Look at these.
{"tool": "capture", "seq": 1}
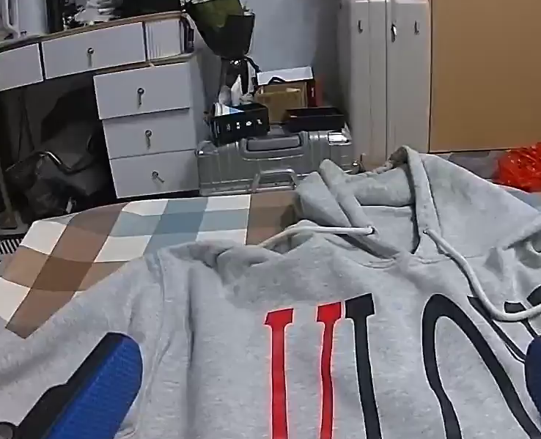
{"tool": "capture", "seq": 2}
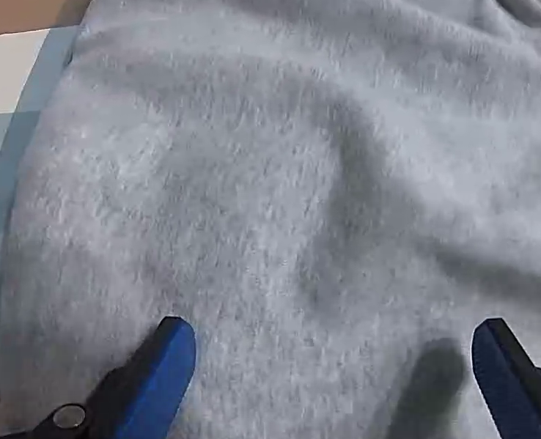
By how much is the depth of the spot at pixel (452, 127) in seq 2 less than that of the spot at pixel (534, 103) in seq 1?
1.69m
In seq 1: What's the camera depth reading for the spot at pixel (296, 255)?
0.39m
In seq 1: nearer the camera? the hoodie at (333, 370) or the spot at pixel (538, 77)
the hoodie at (333, 370)
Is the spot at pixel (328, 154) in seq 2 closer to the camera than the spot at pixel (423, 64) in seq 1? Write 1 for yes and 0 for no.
1
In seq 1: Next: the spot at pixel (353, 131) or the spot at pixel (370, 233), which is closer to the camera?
the spot at pixel (370, 233)
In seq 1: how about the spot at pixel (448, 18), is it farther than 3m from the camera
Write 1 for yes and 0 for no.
0
